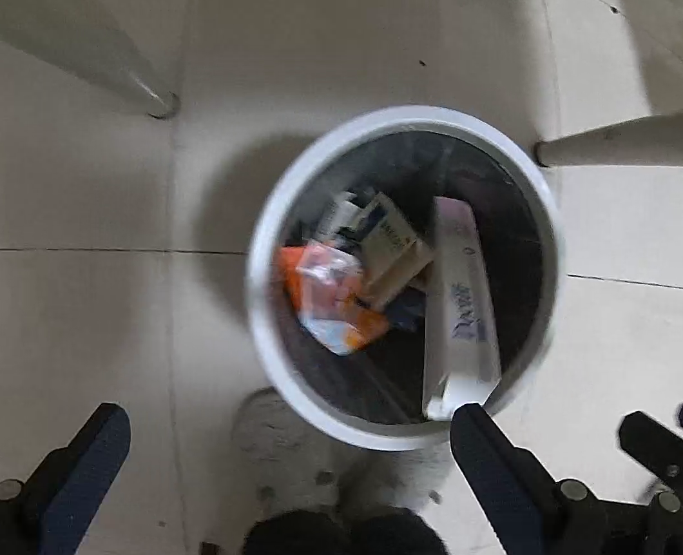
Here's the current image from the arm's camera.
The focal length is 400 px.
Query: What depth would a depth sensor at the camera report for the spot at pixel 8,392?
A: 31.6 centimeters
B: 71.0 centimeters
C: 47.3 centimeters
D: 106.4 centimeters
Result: C
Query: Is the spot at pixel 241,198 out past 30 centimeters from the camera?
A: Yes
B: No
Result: A
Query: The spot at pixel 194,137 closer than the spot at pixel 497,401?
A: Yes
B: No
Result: B
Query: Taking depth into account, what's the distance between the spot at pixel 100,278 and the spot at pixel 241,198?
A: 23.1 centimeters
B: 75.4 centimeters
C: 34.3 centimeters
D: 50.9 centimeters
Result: A
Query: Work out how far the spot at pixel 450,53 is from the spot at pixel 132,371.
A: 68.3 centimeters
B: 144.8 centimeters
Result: A
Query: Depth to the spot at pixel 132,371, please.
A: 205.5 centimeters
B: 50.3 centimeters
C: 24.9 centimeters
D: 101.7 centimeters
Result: B
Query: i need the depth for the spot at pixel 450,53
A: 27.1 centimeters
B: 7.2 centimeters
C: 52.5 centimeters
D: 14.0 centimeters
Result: C
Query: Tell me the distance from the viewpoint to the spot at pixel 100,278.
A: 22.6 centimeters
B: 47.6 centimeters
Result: B
